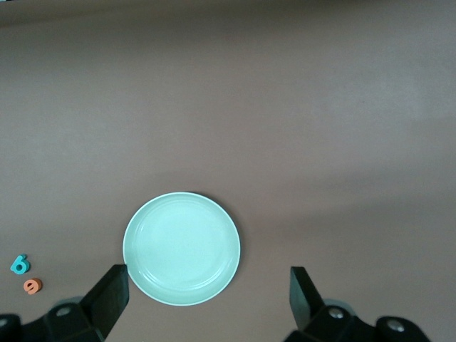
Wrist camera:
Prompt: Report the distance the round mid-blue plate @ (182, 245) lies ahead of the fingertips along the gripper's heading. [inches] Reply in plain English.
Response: Close to 12.4 inches.

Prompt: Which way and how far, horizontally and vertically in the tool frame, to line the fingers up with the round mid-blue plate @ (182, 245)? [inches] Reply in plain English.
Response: Move 2.7 inches left and 4.2 inches down.

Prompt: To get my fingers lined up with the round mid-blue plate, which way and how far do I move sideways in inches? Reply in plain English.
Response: 2.7 inches left, approximately.

